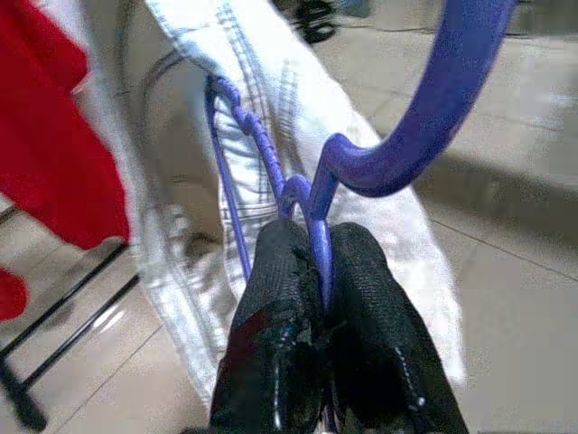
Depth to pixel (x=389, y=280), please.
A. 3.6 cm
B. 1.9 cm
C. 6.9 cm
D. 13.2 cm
C.
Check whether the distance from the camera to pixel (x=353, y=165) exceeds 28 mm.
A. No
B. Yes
B.
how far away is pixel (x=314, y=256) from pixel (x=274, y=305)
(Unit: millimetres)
19 mm
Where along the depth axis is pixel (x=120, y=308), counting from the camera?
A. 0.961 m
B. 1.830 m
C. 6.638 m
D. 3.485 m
A.
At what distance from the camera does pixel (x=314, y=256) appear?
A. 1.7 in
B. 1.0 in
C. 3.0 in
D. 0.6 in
C.
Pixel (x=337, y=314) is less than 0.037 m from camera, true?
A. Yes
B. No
B.
